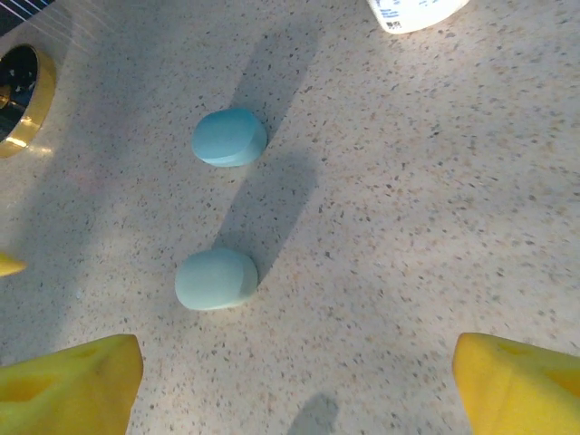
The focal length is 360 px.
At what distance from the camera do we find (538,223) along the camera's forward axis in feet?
0.610

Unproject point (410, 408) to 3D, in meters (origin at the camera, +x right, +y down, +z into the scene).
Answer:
(0.065, 0.103, 0.193)

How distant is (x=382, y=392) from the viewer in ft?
0.660

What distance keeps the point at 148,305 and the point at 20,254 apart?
8.51 inches

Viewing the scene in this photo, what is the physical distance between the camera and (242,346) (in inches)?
9.73

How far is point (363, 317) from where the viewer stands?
0.215m

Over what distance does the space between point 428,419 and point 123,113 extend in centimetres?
37.6

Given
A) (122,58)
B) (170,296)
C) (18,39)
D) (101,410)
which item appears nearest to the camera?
(101,410)

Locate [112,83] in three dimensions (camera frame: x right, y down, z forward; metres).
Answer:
(-0.198, -0.152, 0.389)

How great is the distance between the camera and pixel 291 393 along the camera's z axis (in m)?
0.224

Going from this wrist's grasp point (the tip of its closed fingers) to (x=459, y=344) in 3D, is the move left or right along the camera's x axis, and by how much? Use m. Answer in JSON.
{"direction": "right", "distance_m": 0.042}

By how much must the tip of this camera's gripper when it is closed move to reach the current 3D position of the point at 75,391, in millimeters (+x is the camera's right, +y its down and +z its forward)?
(-43, -2, -25)

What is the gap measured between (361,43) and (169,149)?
188 millimetres

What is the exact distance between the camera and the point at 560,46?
0.200 m

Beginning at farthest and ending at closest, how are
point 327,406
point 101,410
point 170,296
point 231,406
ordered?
1. point 170,296
2. point 231,406
3. point 327,406
4. point 101,410

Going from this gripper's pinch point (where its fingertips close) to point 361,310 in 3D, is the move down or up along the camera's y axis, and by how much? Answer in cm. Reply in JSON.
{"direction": "down", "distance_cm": 2.0}

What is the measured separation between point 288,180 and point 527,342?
0.173 m

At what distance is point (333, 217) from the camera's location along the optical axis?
238 mm

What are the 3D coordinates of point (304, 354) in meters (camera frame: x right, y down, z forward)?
(0.009, 0.085, 0.226)

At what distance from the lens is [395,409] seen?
0.643 feet

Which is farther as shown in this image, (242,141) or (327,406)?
(242,141)

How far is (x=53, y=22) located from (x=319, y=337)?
557 mm

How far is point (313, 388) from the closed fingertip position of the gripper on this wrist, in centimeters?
14.4

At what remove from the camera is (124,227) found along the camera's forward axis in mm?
329

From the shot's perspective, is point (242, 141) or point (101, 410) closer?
point (101, 410)

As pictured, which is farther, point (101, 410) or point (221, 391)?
point (221, 391)

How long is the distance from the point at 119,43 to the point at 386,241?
38.2 cm
